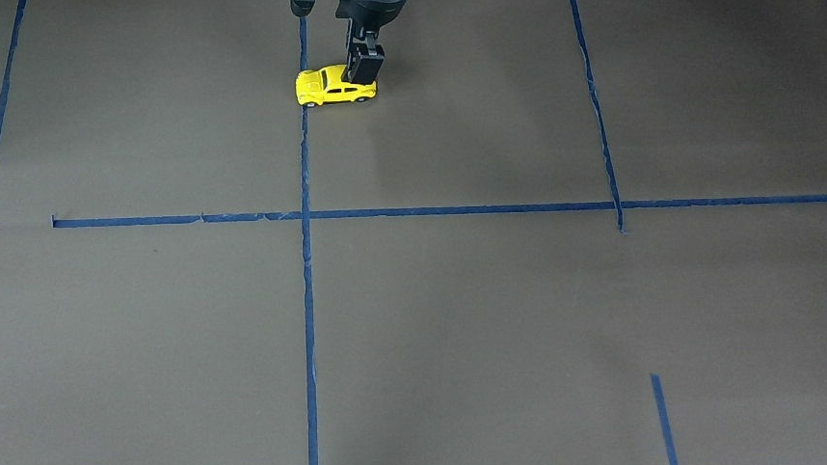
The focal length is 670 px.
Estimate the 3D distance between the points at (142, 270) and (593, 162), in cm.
59.2
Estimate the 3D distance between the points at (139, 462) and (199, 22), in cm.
55.9
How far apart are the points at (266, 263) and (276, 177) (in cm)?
11.2
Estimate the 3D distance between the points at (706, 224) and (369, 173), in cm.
43.6
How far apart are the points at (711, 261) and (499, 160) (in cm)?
28.8
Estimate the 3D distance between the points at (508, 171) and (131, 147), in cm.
49.1
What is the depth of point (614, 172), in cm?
87.9
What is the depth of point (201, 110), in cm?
88.5
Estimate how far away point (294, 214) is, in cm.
83.4
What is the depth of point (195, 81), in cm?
90.1
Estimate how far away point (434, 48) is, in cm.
94.2
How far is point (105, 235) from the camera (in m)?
0.81
